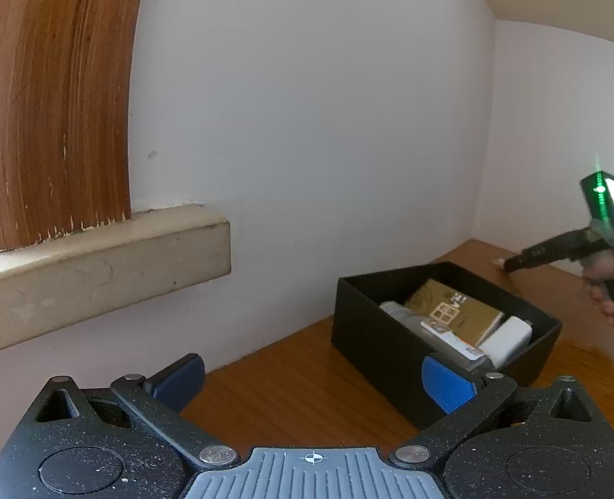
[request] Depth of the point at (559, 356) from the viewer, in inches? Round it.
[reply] 10 inches
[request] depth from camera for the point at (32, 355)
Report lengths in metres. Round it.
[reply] 0.12 metres
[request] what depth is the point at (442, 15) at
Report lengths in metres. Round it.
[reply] 0.31 metres
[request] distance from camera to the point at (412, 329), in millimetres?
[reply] 198 millimetres
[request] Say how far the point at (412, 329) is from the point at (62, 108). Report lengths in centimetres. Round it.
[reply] 22 centimetres
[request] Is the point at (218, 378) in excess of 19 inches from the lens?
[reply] No
